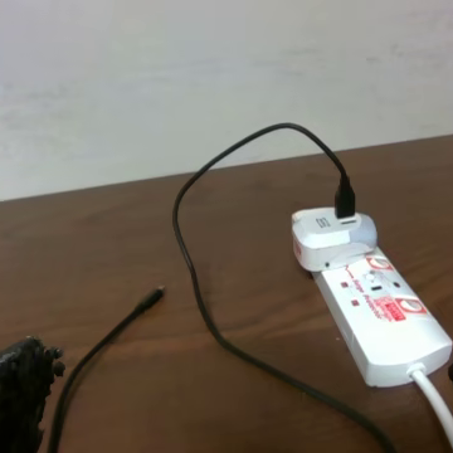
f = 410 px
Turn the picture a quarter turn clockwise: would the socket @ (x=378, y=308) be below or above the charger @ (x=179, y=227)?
below
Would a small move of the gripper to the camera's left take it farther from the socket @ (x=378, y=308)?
yes
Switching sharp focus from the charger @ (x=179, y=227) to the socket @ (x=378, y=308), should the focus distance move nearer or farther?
nearer
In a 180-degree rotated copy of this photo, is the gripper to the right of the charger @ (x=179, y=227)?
no
